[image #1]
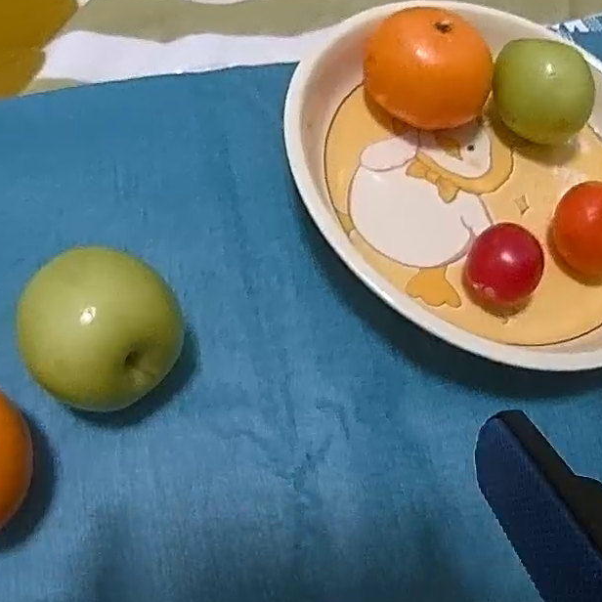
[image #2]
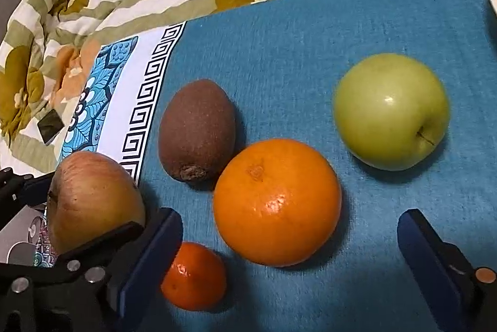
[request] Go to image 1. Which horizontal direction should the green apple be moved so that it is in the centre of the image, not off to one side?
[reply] right
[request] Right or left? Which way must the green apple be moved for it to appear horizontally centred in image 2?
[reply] left
